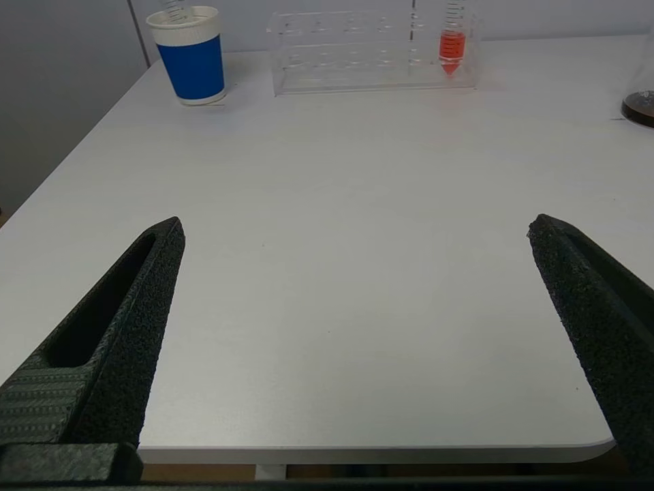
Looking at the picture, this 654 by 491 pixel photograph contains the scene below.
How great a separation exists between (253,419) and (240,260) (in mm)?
120

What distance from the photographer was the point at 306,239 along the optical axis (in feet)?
1.065

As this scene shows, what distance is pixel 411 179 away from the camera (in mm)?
373

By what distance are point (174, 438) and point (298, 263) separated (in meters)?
0.133

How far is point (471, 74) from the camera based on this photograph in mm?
507

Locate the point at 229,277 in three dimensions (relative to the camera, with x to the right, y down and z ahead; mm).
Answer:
(-66, 22, 299)

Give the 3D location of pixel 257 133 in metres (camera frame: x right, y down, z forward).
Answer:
(-0.072, -0.116, 0.454)

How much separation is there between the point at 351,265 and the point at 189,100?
0.335 m

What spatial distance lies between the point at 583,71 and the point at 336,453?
0.539 m

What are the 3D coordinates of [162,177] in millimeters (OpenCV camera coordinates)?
(-150, -62, 400)

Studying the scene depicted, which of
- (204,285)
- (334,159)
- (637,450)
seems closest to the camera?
(637,450)

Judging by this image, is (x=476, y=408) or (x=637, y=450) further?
(x=476, y=408)

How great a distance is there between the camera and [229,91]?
0.547 m

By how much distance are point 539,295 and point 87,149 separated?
444mm

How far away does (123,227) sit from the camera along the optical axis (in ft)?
1.146

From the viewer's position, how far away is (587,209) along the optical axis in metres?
0.330

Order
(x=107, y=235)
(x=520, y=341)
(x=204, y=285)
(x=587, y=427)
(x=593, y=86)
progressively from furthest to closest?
(x=593, y=86) > (x=107, y=235) > (x=204, y=285) > (x=520, y=341) > (x=587, y=427)

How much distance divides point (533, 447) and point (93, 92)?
82.2 centimetres

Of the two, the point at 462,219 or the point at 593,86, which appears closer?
the point at 462,219

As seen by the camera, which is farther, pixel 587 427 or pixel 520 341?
pixel 520 341

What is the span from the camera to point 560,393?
22.1cm

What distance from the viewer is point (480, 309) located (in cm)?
26.5

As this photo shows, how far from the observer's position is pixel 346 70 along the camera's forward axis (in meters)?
0.522
